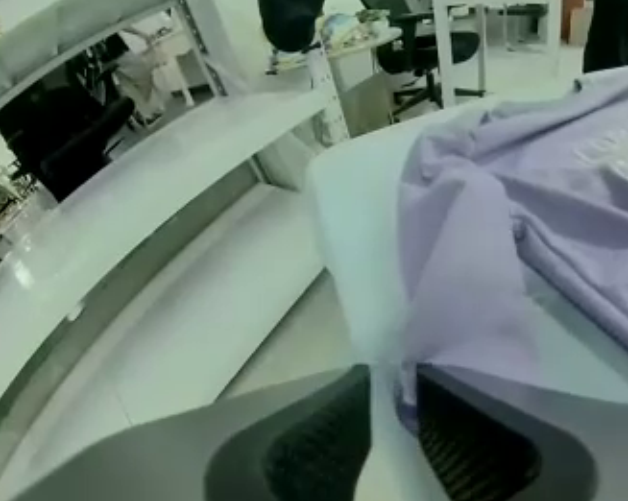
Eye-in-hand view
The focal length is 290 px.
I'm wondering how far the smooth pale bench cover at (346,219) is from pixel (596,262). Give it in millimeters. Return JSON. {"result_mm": 189}
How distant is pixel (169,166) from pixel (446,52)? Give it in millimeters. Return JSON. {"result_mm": 1261}
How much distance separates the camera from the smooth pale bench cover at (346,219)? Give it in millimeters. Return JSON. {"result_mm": 240}
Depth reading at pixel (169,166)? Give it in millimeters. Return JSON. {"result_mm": 642}
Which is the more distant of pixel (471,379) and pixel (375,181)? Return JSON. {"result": "pixel (375,181)"}
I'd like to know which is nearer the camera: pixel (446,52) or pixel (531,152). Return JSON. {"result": "pixel (531,152)"}
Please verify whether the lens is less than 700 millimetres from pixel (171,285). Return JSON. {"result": false}
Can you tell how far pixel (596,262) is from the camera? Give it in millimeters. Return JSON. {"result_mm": 125}
